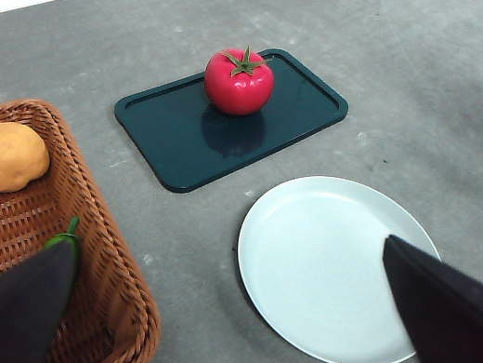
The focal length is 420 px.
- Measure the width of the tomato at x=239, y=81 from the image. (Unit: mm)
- 81mm
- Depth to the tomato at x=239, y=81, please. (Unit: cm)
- 48.0cm
